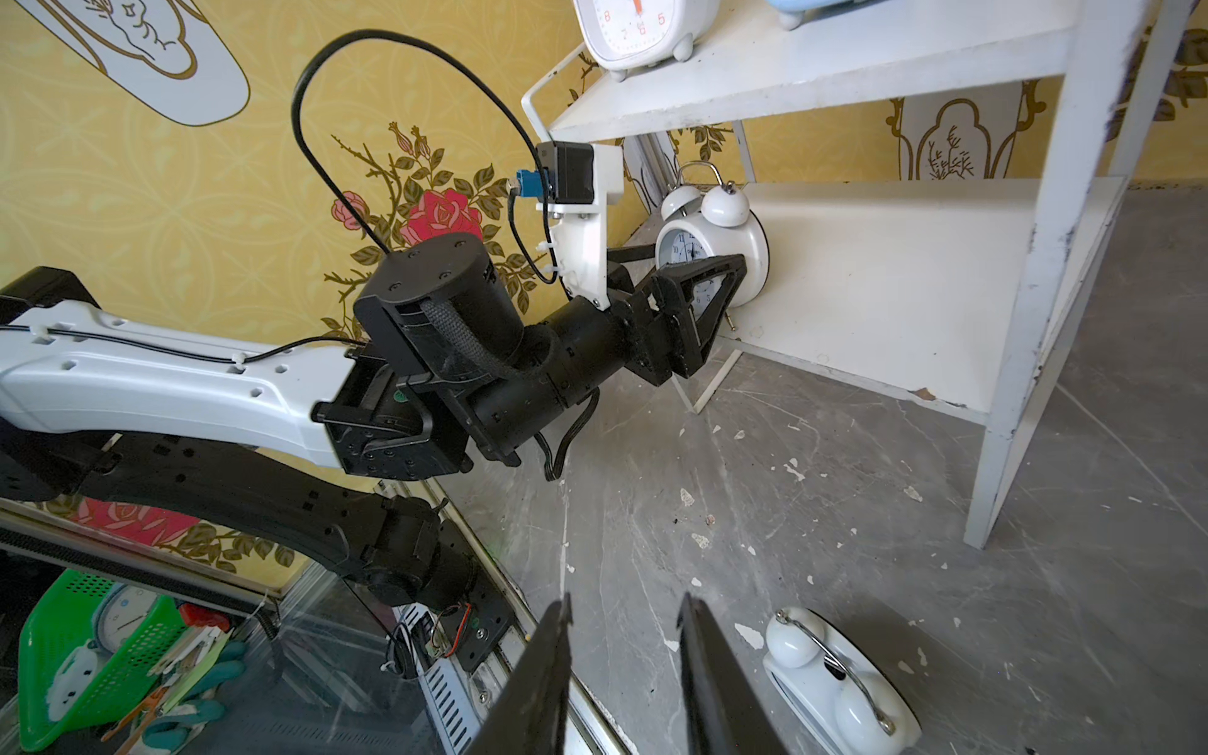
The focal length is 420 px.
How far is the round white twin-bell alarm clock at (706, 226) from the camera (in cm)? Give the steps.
Real size ≈ 9.3 cm
Edge pixels: (662, 203), (768, 260)
Apparent size = √((768 − 662)² + (260 − 203)²) = 120 px
Depth = focal length × real size ÷ apparent size = 420 × 9.3 ÷ 120 = 32.6 cm
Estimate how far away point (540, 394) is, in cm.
24.4
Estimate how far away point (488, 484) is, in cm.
60.6
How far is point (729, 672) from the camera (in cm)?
7.1
